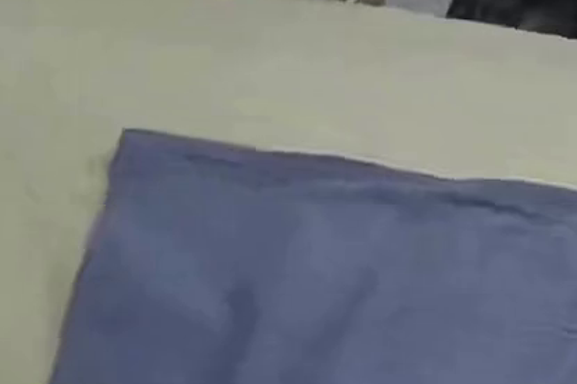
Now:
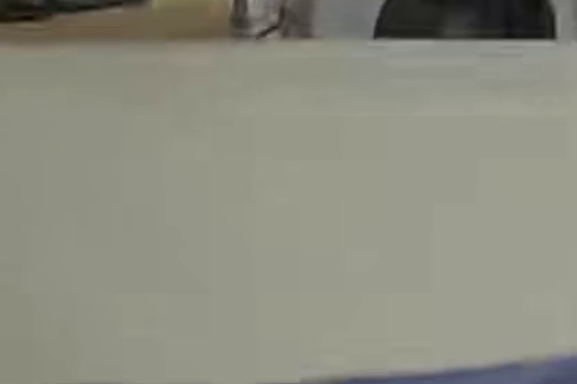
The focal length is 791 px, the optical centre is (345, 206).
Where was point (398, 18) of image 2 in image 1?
[472, 4]
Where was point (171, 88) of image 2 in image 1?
[241, 27]
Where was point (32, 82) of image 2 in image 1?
[106, 2]
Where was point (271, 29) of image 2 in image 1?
out of view
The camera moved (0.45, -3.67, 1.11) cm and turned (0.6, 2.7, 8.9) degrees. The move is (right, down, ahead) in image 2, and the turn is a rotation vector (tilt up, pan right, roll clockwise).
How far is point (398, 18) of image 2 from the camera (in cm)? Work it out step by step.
In image 1: (472, 4)
Lens distortion: too large to triangulate
Depth: about 138.2 cm
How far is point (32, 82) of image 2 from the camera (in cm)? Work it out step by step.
In image 1: (106, 2)
Lens distortion: too large to triangulate
Depth: about 81.5 cm
